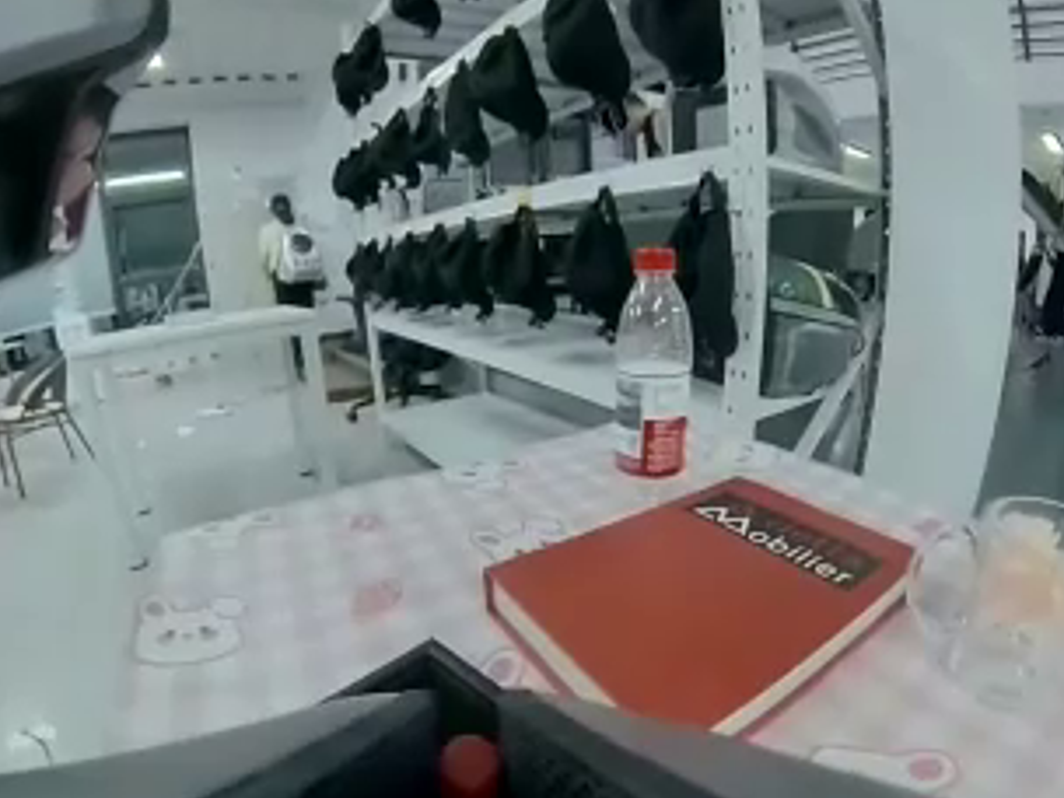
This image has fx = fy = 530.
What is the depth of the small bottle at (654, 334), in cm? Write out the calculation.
Real span ~ 19.2 cm
Opposite edges: (654, 246), (654, 474)
Span in pixels = 474 - 246 = 228 px
Distance = focal length * real span / span in pixels = 530 * 19.2 / 228 = 44.6 cm
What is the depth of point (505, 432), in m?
2.31
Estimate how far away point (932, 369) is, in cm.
87.9
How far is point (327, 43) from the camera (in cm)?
374.9
